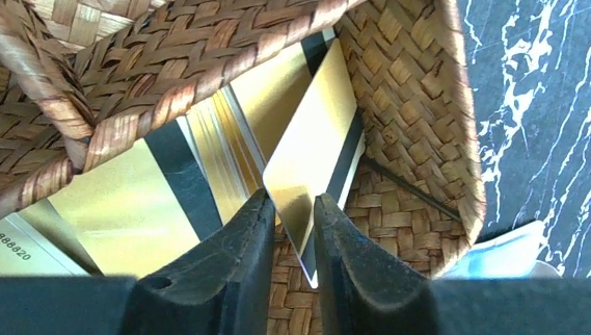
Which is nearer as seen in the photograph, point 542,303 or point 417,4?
point 542,303

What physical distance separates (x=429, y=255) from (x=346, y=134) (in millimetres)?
56

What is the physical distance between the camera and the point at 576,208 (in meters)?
0.372

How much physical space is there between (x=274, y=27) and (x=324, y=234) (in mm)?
49

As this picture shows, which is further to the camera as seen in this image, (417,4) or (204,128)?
(204,128)

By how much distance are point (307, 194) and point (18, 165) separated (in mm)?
86

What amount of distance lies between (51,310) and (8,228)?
0.136 metres

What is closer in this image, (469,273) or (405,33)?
(405,33)

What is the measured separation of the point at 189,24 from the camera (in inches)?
5.08

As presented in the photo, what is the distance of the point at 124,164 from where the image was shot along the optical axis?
6.12 inches

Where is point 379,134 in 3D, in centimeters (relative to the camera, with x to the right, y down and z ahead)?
(3.6, -1.4, 19.1)

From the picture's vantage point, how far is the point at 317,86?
0.545 feet

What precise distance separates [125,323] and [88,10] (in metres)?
0.135

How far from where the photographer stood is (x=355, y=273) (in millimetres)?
82

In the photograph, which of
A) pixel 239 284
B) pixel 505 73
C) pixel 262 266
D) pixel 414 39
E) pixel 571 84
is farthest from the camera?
pixel 571 84

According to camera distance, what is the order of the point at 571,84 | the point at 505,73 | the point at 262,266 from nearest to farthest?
the point at 262,266
the point at 505,73
the point at 571,84

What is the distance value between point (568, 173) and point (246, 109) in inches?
11.34

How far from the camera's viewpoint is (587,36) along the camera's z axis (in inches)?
11.17

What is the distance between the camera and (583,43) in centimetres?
28.4

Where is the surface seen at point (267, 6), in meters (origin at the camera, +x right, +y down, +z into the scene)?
(-0.007, -0.042, 0.115)

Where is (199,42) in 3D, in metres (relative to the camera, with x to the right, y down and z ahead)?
(-0.024, -0.032, 0.114)

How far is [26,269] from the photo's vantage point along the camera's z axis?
153 millimetres

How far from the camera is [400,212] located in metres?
0.184
